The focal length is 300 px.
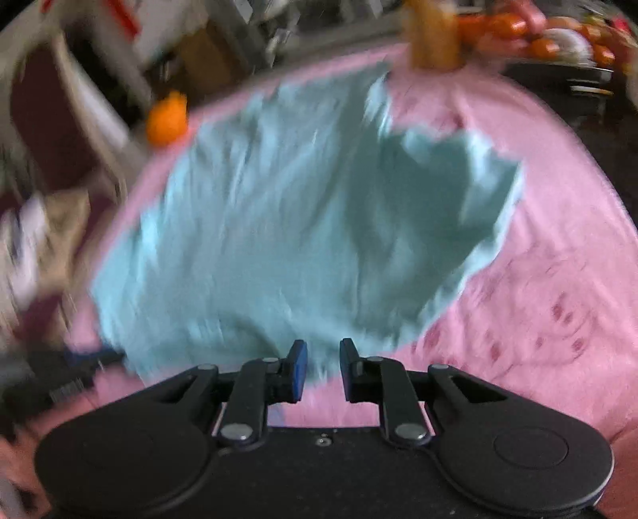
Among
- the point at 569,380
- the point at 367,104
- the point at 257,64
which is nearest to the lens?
the point at 569,380

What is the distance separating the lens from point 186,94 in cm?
196.3

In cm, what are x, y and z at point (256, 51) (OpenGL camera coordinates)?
(-53.8, 174.8, -178.7)

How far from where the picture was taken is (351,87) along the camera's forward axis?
1.273 feet

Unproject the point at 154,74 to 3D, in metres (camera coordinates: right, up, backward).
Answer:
(-1.452, 1.706, -1.774)

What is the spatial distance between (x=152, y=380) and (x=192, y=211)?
0.704 feet

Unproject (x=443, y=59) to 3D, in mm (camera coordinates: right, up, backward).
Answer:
(176, 322, -328)

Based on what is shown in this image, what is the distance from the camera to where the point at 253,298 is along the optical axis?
235 millimetres

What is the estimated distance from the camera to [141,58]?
1863 mm

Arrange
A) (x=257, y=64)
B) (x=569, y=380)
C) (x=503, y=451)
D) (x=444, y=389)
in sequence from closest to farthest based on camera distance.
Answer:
(x=503, y=451) < (x=444, y=389) < (x=569, y=380) < (x=257, y=64)

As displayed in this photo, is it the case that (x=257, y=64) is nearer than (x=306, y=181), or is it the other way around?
(x=306, y=181)

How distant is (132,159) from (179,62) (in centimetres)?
92.7

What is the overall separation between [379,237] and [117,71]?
13.798 feet

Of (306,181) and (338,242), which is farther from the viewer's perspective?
(306,181)

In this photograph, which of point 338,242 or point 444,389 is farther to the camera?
point 338,242

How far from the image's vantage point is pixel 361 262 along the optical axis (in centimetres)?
22.0

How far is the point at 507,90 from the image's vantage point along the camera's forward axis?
27.6 cm

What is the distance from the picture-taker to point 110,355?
0.812 feet

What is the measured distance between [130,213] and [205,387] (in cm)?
50.8

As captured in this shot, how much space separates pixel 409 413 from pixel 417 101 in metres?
0.381

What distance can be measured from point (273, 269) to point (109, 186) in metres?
0.546

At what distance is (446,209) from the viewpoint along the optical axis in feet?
0.673

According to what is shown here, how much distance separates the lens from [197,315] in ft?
0.814
